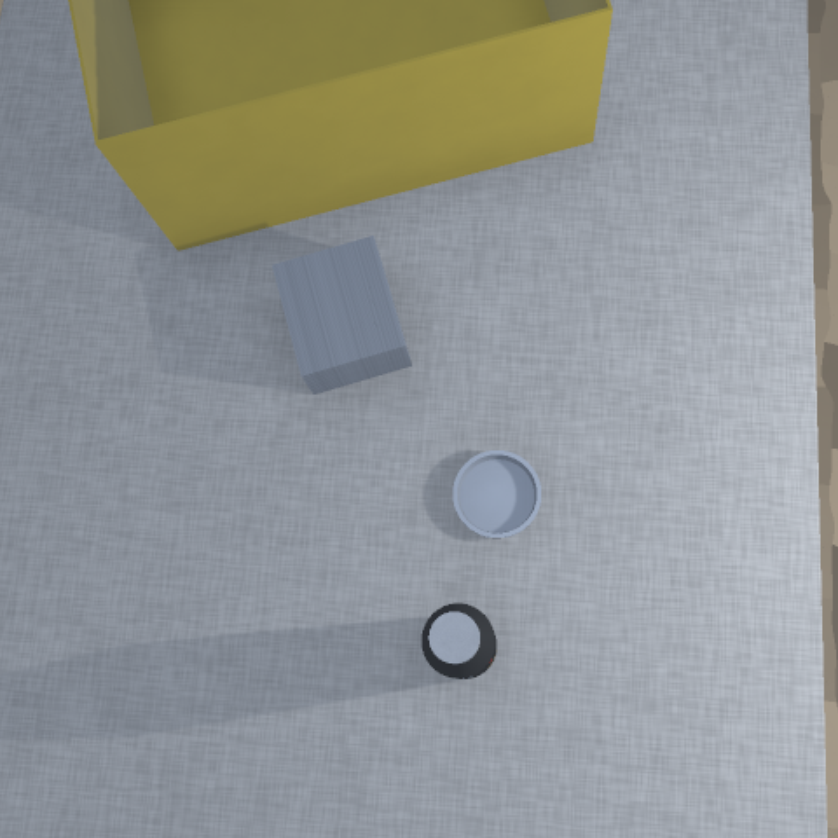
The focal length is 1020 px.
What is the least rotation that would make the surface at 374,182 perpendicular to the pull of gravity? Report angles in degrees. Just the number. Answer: 90
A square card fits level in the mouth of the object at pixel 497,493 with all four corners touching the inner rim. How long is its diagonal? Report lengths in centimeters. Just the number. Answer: 5.9
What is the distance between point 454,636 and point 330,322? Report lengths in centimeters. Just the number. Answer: 26.7
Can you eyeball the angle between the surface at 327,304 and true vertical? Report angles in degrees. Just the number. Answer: 90
